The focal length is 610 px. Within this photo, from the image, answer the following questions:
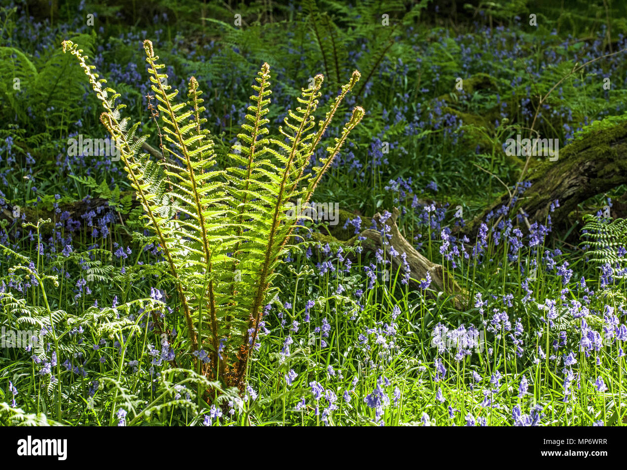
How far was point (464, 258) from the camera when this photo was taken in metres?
4.38

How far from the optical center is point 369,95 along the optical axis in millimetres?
6865

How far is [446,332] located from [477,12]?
935 cm

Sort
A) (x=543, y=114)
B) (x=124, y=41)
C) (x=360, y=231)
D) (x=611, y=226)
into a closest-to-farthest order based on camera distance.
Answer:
(x=611, y=226) < (x=360, y=231) < (x=543, y=114) < (x=124, y=41)

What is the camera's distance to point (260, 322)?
9.08 feet

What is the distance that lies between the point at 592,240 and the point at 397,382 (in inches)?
95.6

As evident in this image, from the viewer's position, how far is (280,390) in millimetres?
2773

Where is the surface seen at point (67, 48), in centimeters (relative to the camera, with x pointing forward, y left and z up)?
(232, 93, 71)

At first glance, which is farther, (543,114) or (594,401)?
(543,114)

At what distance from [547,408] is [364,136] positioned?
371 centimetres

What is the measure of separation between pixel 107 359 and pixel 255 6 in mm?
8724

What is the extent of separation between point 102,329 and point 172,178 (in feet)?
7.71

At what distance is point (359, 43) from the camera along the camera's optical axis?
8.42 meters

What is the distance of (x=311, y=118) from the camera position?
8.04 ft

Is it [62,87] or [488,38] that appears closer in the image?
[62,87]

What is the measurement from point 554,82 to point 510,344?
4.39 m

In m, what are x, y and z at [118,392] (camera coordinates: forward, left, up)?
(2.41, 0.77, -0.62)

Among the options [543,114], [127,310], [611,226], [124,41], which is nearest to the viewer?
[127,310]

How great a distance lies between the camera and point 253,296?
2.61 meters

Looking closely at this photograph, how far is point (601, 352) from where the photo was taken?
10.1 ft

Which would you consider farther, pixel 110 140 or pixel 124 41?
pixel 124 41

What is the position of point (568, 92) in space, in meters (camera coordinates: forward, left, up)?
(6.72, -2.80, 1.57)

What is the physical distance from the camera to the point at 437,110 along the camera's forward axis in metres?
6.15
